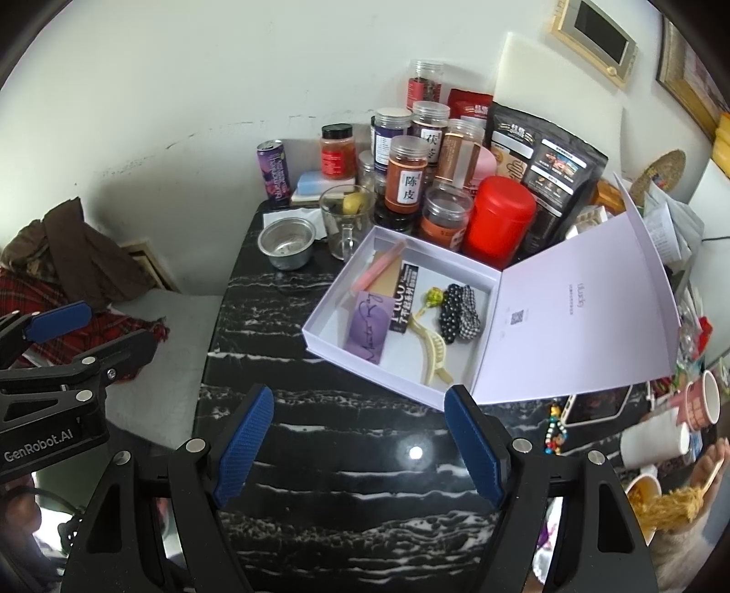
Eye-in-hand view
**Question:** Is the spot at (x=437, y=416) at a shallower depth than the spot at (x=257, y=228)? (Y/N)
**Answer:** Y.

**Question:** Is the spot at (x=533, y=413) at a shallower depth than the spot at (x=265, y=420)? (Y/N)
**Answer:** N.

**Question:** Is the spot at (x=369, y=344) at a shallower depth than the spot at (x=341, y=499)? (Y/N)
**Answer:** N.

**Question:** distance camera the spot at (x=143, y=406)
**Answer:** Around 58.9 cm.

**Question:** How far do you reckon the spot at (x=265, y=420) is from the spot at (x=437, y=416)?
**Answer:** Around 29.2 cm.

